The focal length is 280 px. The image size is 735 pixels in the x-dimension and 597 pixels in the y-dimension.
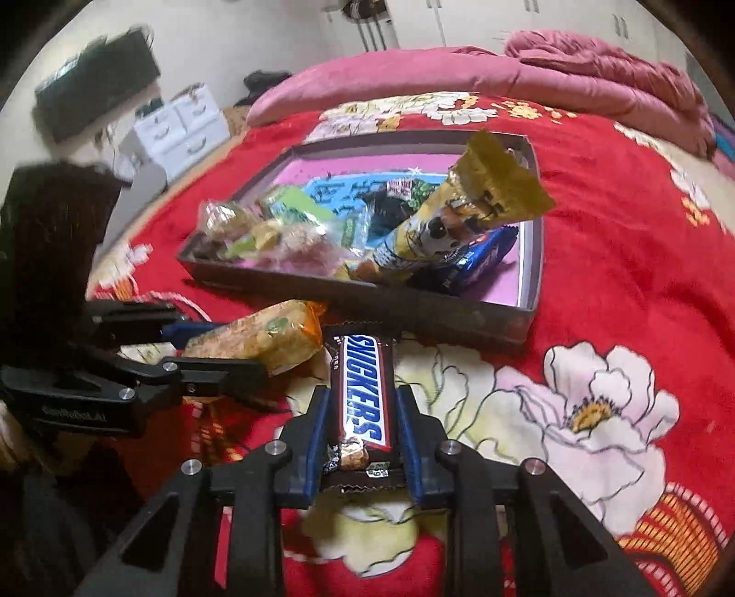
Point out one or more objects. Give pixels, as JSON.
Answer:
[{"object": "red floral bedspread", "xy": [619, 256]}, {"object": "dark shallow tray", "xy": [533, 256]}]

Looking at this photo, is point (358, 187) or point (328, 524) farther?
point (358, 187)

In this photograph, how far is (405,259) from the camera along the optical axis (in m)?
0.119

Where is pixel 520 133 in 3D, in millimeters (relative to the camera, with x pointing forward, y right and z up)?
(238, 183, 221)

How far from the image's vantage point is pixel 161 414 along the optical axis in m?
0.159

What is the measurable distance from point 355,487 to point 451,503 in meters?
0.044

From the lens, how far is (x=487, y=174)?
84 mm

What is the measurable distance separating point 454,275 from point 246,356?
0.360 ft

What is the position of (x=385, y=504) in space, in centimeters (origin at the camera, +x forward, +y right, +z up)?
(9.9, 0.9, -7.6)

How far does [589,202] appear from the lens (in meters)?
0.160

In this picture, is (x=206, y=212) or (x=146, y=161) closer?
(x=206, y=212)

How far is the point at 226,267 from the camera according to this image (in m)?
0.189

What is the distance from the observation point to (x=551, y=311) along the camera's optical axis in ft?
0.429

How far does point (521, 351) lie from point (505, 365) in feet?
0.040

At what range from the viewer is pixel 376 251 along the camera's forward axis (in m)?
0.134

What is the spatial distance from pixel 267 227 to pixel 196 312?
9.5cm

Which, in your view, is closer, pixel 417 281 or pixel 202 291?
pixel 417 281

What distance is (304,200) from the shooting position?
0.751 ft
